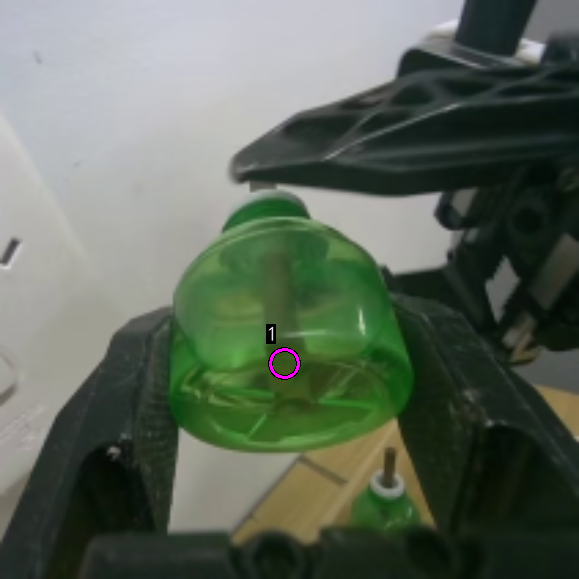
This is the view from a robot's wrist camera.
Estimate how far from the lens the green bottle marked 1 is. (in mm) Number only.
74
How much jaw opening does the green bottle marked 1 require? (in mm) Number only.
39
